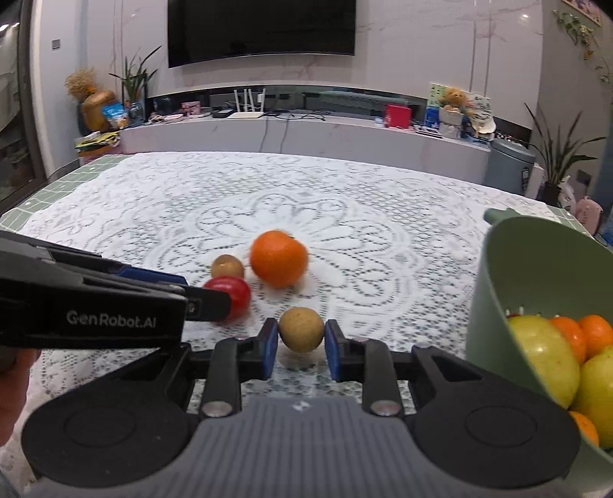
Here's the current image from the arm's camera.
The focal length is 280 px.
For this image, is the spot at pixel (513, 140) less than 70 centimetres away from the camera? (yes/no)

no

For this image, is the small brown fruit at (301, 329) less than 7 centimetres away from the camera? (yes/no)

no

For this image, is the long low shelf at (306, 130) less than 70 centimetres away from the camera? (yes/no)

no

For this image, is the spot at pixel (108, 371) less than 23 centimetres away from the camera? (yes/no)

yes

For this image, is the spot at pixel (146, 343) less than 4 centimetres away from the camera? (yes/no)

no

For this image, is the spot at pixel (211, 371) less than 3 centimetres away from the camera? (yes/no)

no

